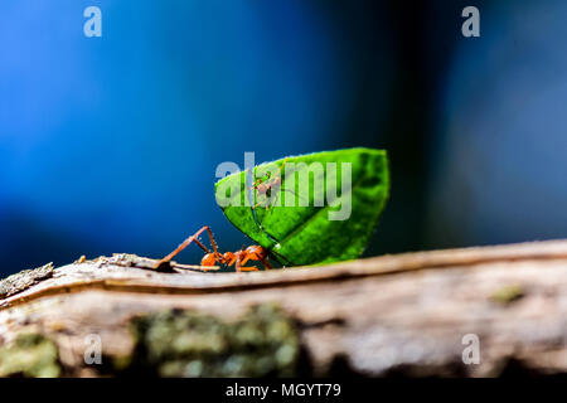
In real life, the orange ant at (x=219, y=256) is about 1 cm long.
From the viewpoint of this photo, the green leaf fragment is 4 cm away.
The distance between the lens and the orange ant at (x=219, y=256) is 5 cm.
